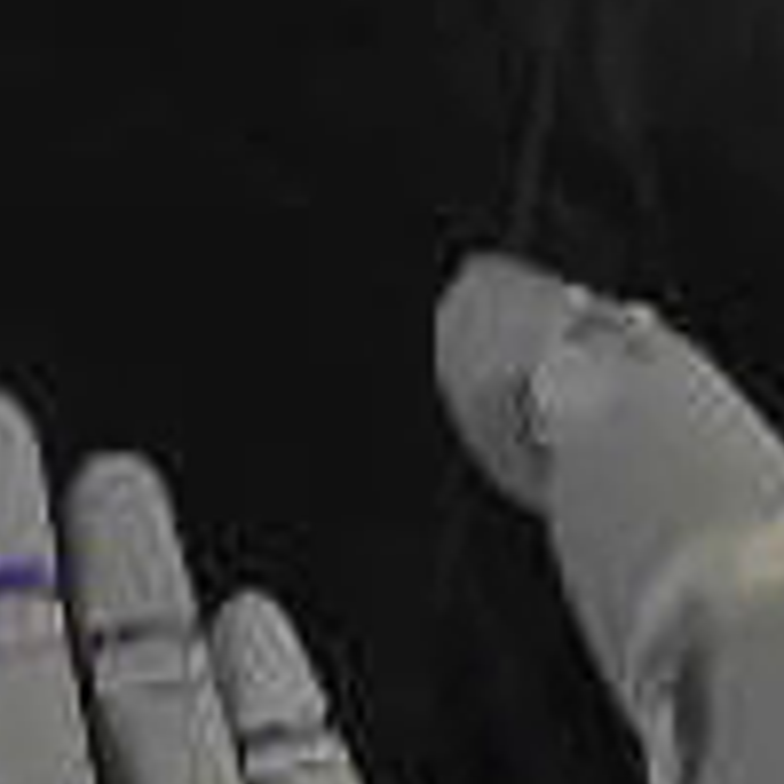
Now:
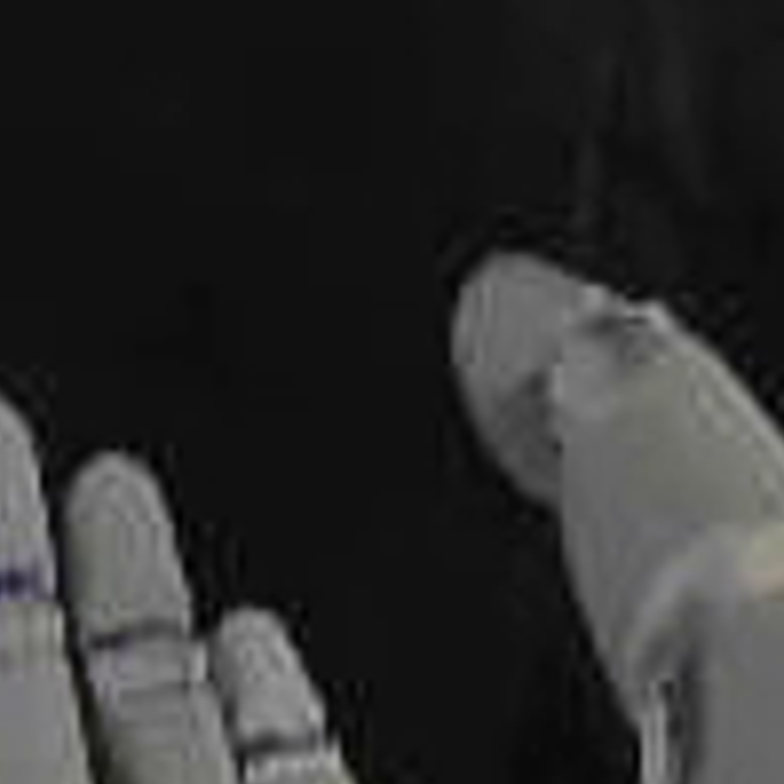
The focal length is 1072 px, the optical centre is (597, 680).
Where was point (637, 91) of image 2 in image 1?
[594, 101]
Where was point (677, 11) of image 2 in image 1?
[638, 25]
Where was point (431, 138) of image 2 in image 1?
[381, 134]
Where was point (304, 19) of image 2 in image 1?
[259, 5]
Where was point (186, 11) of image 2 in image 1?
out of view
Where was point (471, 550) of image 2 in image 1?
[402, 555]
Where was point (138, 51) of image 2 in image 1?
[88, 25]
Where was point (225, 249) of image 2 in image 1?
[165, 232]
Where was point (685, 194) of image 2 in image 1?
[637, 208]
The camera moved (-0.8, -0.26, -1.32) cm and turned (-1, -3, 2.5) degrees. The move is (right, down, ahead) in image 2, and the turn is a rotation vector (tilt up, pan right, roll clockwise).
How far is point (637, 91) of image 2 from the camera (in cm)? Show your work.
Match in image 1: (594, 101)
Lens distortion: too large to triangulate
Depth by eye ≈ 69.1 cm
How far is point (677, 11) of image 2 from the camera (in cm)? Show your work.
Match in image 1: (638, 25)
Lens distortion: too large to triangulate
Depth by eye ≈ 71.5 cm
